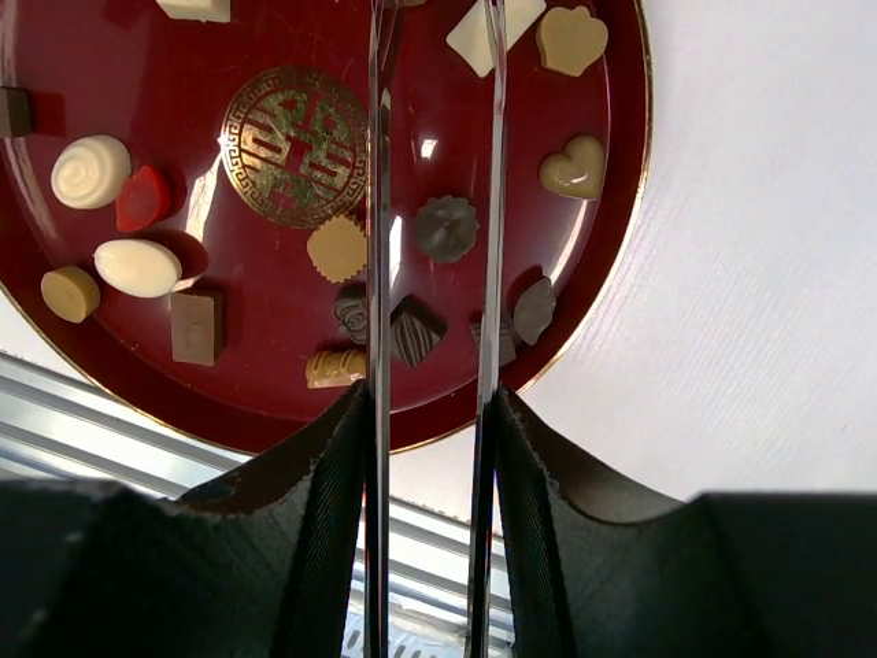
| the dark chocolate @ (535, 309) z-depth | 9.9 inches |
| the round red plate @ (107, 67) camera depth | 9.2 inches |
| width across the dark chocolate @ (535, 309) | 1.0 inches |
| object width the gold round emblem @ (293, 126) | 2.6 inches |
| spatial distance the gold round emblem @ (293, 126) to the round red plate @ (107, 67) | 3.3 inches |
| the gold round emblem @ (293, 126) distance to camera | 9.4 inches |
